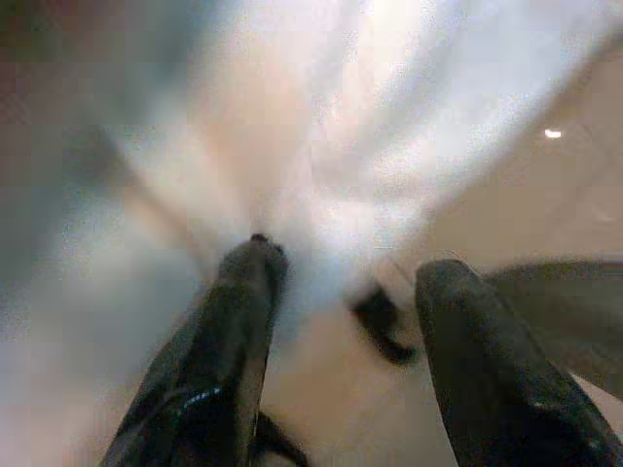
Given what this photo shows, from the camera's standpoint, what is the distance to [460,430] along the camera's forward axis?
74 millimetres

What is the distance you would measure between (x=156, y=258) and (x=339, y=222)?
0.049 metres

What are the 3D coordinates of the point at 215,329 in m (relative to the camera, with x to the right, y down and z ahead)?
(-0.016, 0.015, 0.065)

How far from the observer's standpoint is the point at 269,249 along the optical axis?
0.084 metres

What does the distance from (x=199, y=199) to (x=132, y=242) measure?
0.018 metres

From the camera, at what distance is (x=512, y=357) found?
0.061m

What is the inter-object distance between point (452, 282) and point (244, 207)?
0.053 metres

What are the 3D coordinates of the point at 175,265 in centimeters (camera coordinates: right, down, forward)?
(-3.4, 0.7, 9.7)

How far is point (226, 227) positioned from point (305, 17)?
0.052 m

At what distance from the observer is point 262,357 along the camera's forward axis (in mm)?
73

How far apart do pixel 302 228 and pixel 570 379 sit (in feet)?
0.226

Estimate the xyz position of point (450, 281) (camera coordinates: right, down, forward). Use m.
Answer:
(0.028, 0.010, 0.083)

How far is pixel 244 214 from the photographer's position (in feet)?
0.335

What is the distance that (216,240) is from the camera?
10.0 centimetres

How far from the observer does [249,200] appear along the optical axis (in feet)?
0.333

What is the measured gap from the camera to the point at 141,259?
0.305 feet

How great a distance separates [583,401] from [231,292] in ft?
0.191

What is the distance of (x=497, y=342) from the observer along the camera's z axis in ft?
0.209
